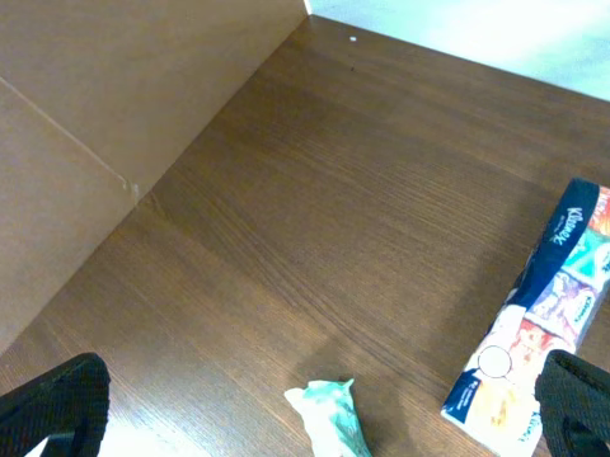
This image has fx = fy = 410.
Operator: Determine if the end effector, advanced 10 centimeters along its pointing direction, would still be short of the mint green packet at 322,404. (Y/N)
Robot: Y
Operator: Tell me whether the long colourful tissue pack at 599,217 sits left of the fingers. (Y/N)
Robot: N
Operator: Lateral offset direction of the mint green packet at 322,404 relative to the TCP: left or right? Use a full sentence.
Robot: Horizontally, the mint green packet at 322,404 is offset from the gripper to the left.
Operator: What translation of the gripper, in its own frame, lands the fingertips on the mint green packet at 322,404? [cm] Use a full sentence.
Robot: The fingertips will meet the mint green packet at 322,404 after a gripper-frame move of 1.5 centimeters left, 23.7 centimeters down and 19.7 centimeters forward.
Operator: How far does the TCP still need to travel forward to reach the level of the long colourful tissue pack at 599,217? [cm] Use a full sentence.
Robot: In the pointing direction, the distance still to close between the jaws and the long colourful tissue pack at 599,217 is 28.0 centimeters.
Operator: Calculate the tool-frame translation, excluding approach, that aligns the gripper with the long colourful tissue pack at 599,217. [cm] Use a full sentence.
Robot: To line the gripper up with the long colourful tissue pack at 599,217 in its own frame, it should move 24.4 centimeters right and 8.7 centimeters down.
